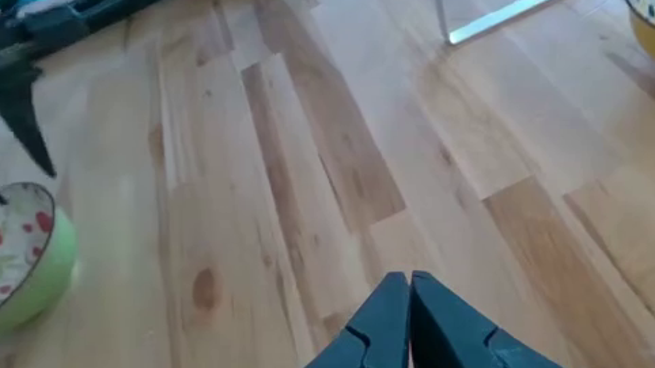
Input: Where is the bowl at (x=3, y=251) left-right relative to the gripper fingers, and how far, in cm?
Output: 31.0 left
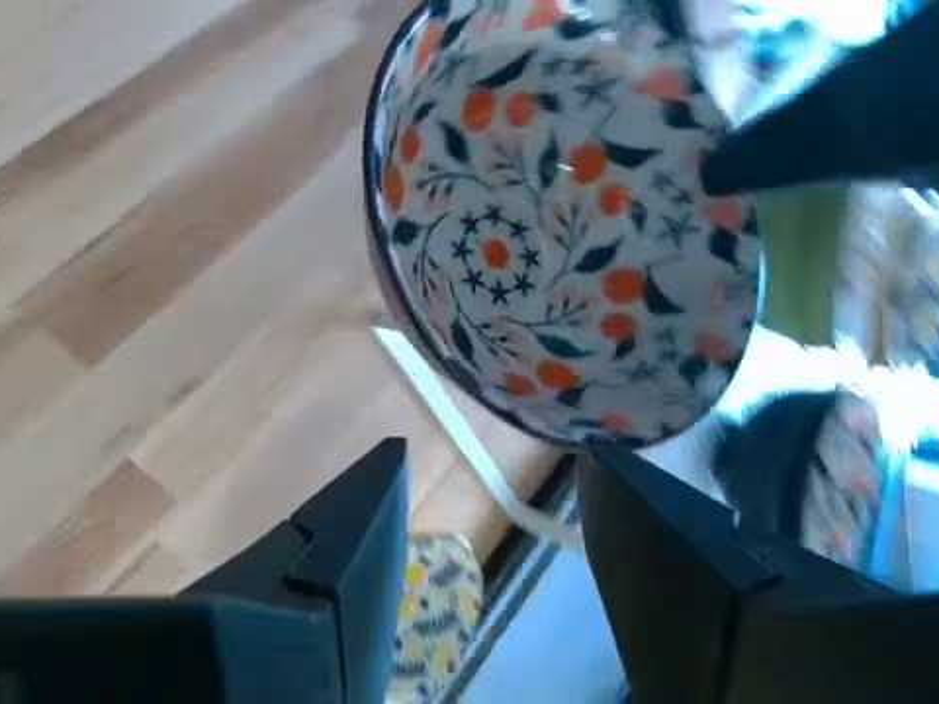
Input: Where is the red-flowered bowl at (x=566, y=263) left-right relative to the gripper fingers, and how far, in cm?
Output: 2.8 right
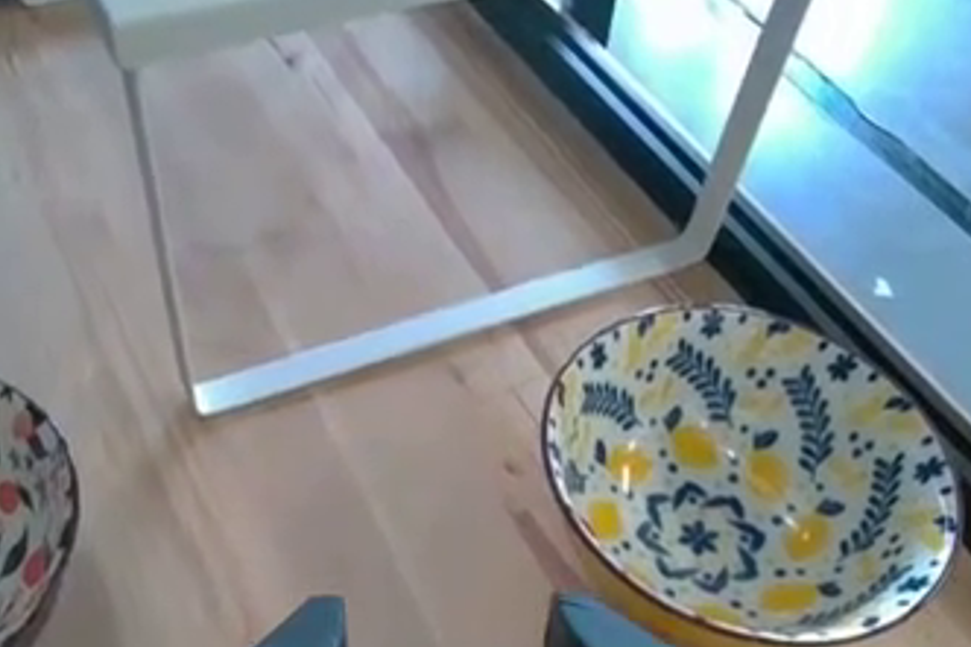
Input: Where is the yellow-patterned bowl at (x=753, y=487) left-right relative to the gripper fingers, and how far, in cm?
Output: 11.9 right
